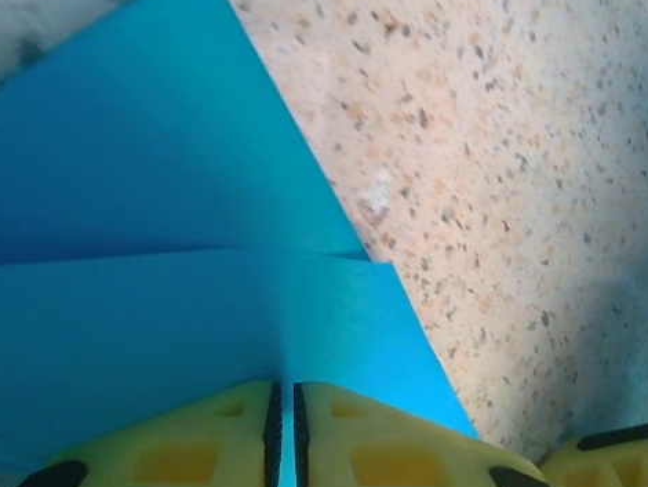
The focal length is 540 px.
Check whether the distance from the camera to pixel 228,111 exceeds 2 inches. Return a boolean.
True
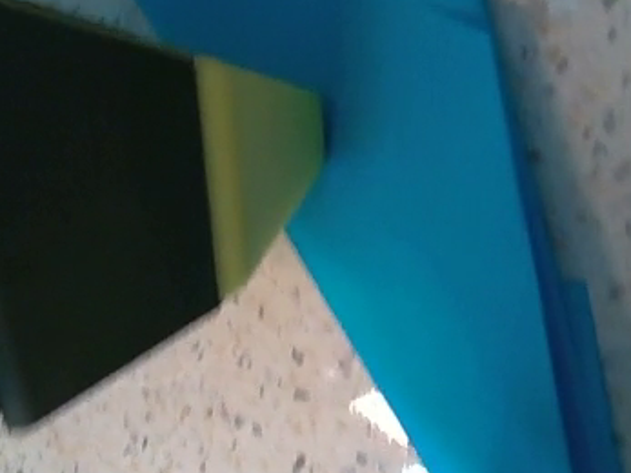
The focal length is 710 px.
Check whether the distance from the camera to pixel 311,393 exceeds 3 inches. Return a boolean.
True
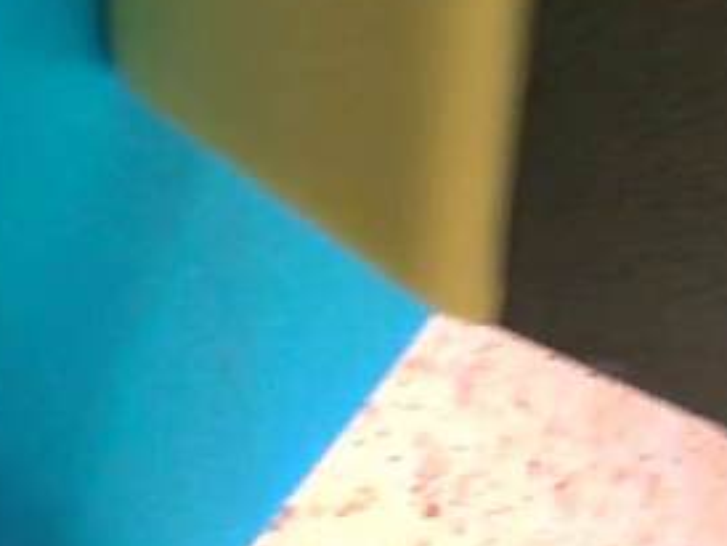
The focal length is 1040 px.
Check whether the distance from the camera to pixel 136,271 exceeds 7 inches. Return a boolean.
False
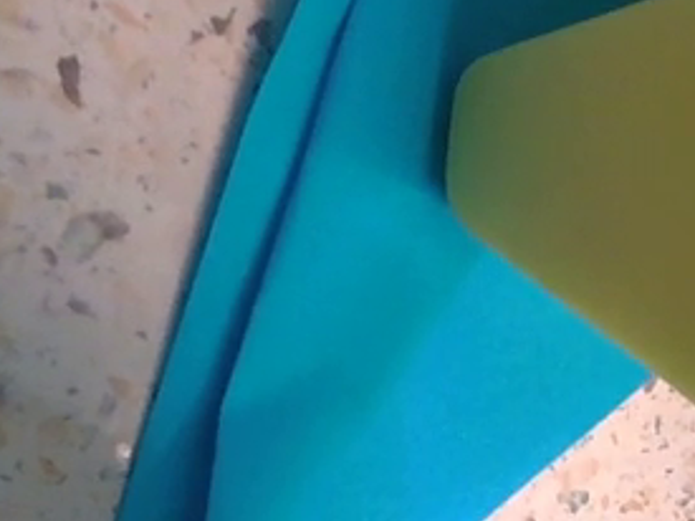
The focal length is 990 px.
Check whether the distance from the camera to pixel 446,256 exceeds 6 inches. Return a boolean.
False
